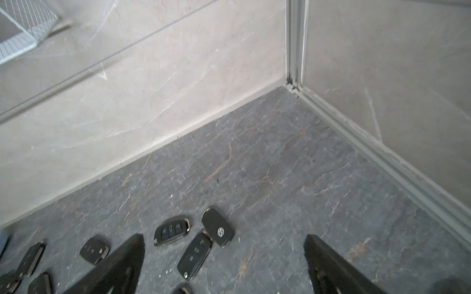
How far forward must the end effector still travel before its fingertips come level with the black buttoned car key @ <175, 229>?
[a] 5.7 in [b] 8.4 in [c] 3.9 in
[a] 5.7 in
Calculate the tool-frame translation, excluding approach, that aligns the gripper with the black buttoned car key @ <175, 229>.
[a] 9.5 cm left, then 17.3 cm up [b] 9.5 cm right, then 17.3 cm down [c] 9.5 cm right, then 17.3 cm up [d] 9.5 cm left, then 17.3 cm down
[d] 9.5 cm left, then 17.3 cm down
